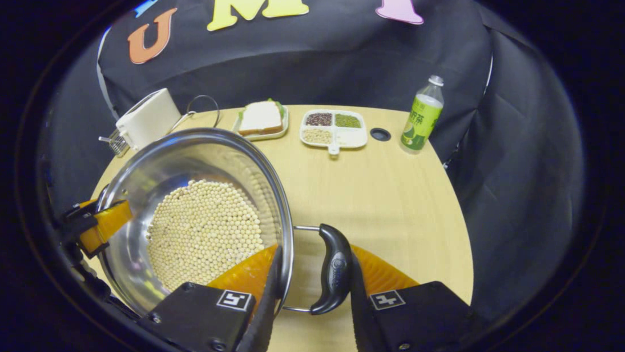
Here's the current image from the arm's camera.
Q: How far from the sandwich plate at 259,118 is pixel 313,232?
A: 33.5 cm
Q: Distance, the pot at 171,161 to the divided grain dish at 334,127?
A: 35.6 cm
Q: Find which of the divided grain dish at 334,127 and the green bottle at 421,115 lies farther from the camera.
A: the divided grain dish
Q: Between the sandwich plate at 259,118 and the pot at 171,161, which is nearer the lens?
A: the pot
